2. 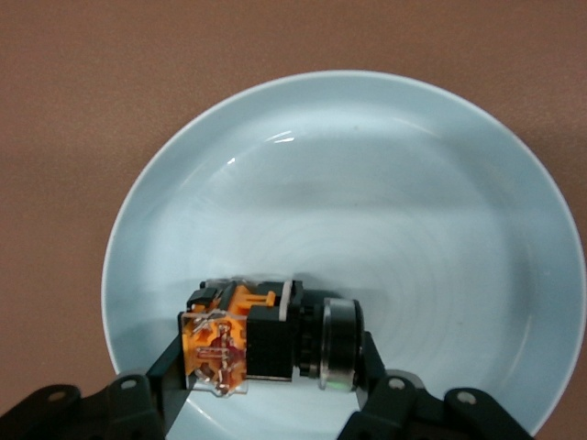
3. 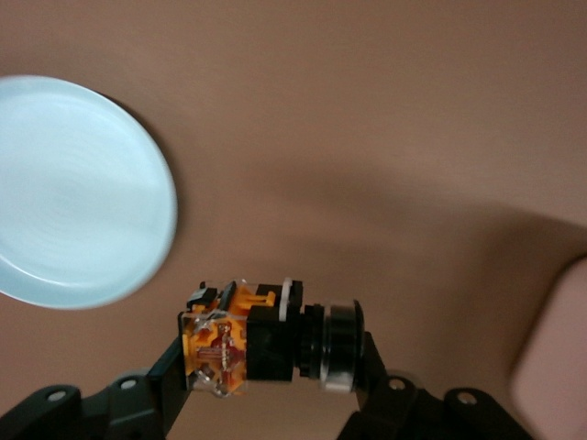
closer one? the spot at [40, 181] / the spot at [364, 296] the spot at [40, 181]
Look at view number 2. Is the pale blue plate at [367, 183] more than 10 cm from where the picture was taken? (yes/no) yes
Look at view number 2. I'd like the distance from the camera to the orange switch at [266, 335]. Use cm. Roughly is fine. 13 cm
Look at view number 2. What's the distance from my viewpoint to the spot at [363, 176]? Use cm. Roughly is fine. 14 cm
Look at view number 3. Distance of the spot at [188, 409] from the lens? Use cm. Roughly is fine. 36 cm
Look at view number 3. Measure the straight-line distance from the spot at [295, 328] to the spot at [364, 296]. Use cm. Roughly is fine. 23 cm
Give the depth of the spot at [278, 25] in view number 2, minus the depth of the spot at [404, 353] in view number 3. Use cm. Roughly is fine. -23 cm
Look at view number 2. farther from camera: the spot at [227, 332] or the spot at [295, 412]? the spot at [295, 412]
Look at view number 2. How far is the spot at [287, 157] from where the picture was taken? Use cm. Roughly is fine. 14 cm
